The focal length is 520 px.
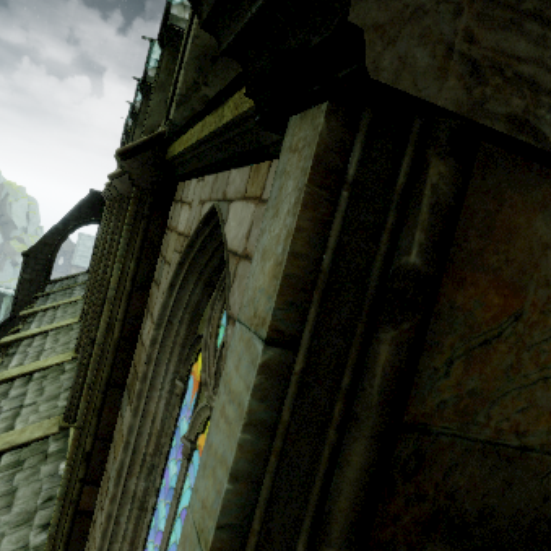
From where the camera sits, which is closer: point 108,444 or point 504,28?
point 504,28

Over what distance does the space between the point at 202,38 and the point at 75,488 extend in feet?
19.6

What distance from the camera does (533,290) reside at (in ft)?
3.86

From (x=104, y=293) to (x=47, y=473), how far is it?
4.11 m

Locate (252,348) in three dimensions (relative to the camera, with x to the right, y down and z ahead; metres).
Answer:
(-0.05, 0.16, 1.16)

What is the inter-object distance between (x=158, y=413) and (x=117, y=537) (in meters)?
1.52

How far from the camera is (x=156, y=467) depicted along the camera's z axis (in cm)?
575

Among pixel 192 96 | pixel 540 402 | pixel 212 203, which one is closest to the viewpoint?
pixel 540 402

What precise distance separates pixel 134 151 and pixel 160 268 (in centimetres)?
150

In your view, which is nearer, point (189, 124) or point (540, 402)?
point (540, 402)

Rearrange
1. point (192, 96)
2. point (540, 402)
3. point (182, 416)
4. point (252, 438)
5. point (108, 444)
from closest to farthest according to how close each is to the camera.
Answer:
1. point (252, 438)
2. point (540, 402)
3. point (182, 416)
4. point (192, 96)
5. point (108, 444)

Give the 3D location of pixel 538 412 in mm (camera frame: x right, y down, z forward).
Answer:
(605, 315, 1228)

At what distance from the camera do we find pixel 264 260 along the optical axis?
1227mm

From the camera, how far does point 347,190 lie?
3.50 feet

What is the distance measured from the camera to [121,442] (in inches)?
244

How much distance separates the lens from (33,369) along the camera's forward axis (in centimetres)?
1747

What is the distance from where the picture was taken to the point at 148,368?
5.78 m

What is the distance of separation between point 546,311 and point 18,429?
45.9 ft

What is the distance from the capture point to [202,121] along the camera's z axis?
4.41m

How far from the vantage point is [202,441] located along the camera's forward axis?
189 inches

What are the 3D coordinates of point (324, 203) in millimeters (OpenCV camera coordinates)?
(99, -150, 1089)

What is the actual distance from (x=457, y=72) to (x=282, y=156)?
464 millimetres

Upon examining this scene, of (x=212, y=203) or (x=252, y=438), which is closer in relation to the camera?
(x=252, y=438)
